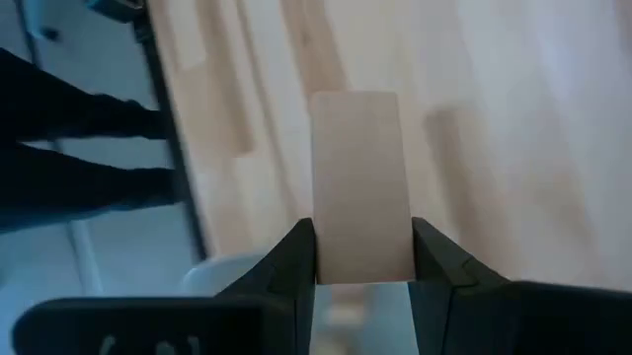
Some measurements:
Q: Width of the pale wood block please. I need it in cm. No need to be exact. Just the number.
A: 3
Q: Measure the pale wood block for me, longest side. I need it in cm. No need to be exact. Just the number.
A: 6
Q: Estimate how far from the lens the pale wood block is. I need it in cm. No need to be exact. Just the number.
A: 10
